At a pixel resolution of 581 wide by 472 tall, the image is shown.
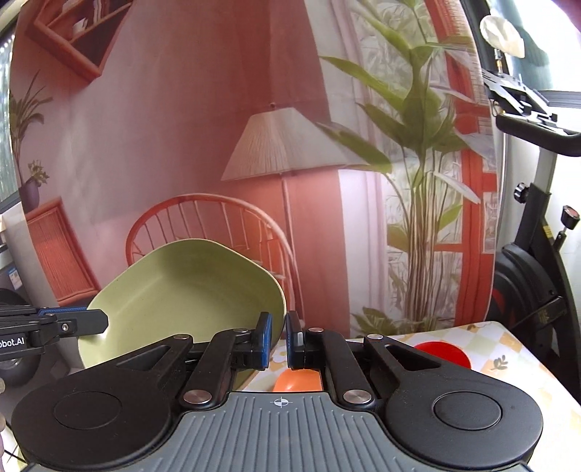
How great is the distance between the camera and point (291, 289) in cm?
63.2

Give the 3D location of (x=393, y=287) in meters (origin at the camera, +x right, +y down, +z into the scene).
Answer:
(0.273, 0.080, 0.595)

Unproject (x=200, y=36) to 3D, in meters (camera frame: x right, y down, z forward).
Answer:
(-0.152, -0.431, 0.395)

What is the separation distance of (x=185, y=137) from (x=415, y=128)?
465 millimetres

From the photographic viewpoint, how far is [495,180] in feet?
1.51

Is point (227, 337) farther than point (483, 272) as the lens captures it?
No

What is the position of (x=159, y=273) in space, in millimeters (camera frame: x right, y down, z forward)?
(-96, 17, 206)

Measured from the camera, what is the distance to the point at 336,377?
65 mm

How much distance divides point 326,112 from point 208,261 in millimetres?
398

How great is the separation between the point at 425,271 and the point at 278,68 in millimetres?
540

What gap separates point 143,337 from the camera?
17.5 cm

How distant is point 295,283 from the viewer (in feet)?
2.04

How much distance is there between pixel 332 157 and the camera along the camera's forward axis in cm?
49.3

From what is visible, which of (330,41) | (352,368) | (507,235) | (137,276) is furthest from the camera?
(507,235)

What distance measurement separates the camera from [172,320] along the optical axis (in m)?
0.18

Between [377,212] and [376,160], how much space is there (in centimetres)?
11.0

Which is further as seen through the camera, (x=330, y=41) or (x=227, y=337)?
(x=330, y=41)

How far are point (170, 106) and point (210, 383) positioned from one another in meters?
0.55

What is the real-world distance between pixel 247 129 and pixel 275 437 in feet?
1.67

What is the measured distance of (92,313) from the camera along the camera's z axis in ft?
0.54

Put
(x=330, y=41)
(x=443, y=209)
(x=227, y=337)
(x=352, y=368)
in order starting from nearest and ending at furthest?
1. (x=352, y=368)
2. (x=227, y=337)
3. (x=330, y=41)
4. (x=443, y=209)

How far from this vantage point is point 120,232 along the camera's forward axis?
1.865 ft

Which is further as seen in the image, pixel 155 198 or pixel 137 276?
pixel 155 198
